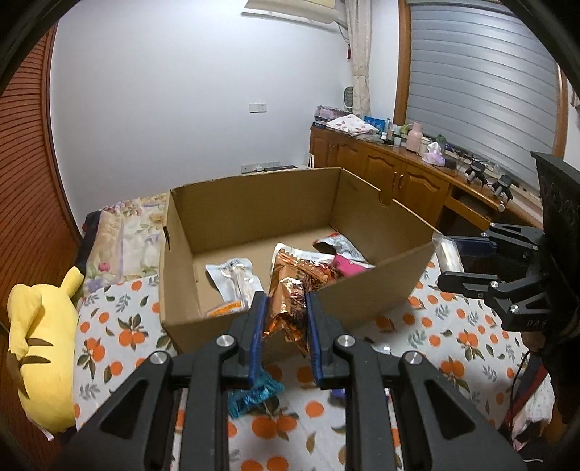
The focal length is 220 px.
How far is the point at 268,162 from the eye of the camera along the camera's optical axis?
2.150 metres

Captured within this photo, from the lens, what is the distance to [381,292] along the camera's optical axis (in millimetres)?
224

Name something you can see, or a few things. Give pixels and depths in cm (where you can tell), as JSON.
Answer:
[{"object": "wooden sideboard", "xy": [406, 178], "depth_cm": 132.1}, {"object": "yellow plush toy", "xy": [40, 348]}, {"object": "pink bottle", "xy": [414, 137], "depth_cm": 137.4}]

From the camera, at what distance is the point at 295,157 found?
2.258 meters

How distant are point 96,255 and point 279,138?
75.32 inches

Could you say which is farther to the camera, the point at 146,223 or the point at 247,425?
the point at 146,223

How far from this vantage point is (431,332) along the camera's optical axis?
24.9 centimetres

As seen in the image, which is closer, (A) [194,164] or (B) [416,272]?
(B) [416,272]

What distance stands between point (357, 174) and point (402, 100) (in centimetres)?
83.8

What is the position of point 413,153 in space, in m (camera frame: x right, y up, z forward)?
(0.958, 0.670, 1.419)

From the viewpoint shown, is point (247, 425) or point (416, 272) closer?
point (247, 425)

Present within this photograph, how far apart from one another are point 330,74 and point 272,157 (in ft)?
3.692

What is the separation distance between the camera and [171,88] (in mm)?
1310

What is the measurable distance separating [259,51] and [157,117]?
3.473 feet

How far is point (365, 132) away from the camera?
1.626 metres

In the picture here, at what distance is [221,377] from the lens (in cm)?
6.3

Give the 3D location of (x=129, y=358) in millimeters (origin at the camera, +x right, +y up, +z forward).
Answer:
(-196, -146, 195)

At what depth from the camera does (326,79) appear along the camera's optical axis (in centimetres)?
183.5
